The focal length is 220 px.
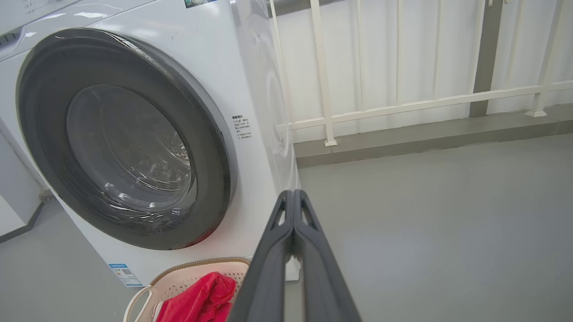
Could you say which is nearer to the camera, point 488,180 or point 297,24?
point 488,180

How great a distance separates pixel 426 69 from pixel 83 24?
151.3cm

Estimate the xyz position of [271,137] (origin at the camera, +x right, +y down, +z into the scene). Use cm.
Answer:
(-3.1, -9.8, 52.1)

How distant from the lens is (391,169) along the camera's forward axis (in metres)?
1.155

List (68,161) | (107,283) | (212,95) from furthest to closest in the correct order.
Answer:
1. (107,283)
2. (68,161)
3. (212,95)

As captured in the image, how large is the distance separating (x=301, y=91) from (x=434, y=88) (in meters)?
0.767

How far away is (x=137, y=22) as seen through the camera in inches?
14.31

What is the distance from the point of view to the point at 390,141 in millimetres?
1290

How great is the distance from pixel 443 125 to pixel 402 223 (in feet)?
3.037

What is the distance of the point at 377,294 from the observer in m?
0.586

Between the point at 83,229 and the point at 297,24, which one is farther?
the point at 297,24

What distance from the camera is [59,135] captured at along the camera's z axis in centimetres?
47.4

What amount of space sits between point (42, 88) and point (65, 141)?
131 millimetres

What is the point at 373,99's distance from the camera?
4.467 feet

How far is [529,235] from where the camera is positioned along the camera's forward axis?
632mm

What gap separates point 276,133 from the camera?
60.1 centimetres

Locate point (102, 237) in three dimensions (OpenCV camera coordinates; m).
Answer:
(-0.533, 0.170, 0.630)

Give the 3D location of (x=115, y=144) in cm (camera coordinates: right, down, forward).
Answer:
(-42.2, -8.6, 54.1)

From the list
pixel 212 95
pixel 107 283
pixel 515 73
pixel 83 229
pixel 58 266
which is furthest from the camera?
pixel 515 73

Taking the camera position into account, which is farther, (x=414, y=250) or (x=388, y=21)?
(x=388, y=21)

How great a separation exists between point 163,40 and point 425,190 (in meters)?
1.037

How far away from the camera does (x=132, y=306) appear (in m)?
0.512

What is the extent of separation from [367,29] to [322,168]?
0.815 meters
